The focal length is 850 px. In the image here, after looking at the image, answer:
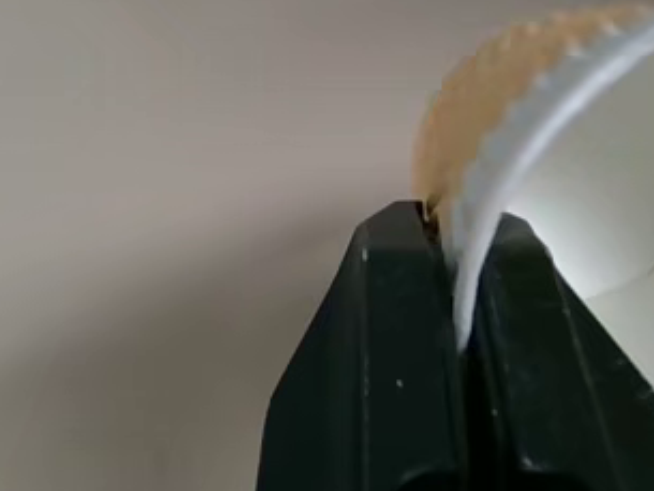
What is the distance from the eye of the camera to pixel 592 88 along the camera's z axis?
7.3 cm

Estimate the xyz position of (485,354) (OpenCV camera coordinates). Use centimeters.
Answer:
(1.2, 0.8, 6.6)

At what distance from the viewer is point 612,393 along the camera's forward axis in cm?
6.4

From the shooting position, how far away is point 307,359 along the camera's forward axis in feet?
0.22

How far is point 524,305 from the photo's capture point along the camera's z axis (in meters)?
0.07

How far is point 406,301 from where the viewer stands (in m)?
0.07

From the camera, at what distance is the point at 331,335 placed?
6.8cm

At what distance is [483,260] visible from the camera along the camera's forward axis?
72 mm

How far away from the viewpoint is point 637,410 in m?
0.06

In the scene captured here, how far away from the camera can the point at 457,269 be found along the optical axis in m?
0.07
